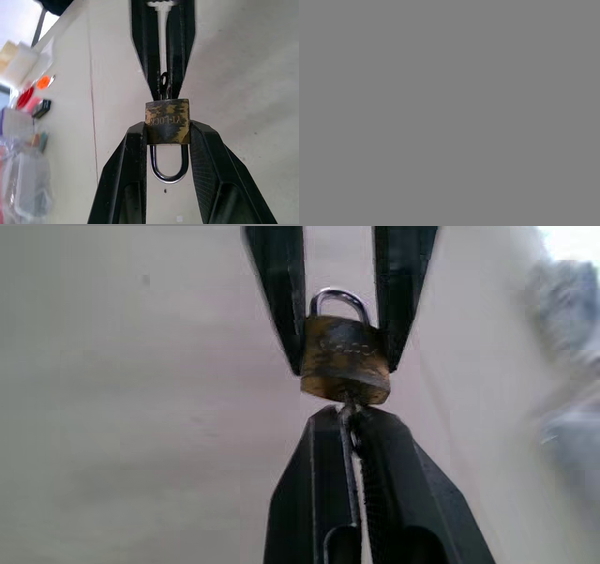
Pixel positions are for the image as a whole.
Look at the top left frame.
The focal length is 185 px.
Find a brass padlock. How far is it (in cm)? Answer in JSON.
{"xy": [167, 121], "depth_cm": 9.4}
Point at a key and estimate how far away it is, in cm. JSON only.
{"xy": [163, 84], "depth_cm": 10.6}
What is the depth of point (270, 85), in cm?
14.7
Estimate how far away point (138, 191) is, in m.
0.06
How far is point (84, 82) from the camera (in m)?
0.33
